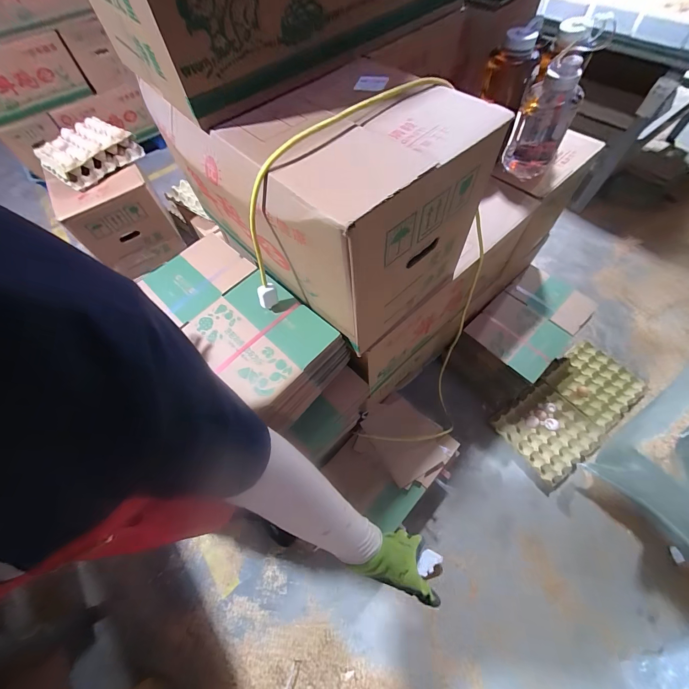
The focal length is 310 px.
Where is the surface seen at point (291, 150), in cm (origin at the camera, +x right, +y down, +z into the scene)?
(-6.8, -25.1, 40.1)

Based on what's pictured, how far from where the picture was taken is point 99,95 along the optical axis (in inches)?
69.40

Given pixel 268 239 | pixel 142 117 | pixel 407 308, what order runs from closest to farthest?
pixel 268 239 < pixel 407 308 < pixel 142 117

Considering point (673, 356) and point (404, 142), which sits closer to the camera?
point (404, 142)

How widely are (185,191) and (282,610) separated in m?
1.54

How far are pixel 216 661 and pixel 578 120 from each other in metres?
2.66

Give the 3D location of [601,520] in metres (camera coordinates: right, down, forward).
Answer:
(0.873, 0.598, 1.052)

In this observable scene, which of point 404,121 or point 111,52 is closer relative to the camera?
point 404,121

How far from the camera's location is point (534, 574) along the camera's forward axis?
3.217 ft

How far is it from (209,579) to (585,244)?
7.685 ft

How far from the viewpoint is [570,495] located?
3.607 feet

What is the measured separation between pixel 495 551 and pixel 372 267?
1085 millimetres

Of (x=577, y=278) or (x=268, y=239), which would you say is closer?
(x=268, y=239)

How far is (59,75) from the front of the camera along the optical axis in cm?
161.9

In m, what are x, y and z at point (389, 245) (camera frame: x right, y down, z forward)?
(0.060, -0.131, 0.410)

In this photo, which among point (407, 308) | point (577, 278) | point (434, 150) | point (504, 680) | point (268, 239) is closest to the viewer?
point (434, 150)

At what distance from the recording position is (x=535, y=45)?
69.4 cm

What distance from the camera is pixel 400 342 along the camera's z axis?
72.2 centimetres

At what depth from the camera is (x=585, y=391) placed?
122.7 centimetres

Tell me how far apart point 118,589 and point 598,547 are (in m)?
1.61

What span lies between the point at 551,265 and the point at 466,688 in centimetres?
180.8

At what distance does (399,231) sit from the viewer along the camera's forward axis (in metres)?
0.40

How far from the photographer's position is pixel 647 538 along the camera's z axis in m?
1.00
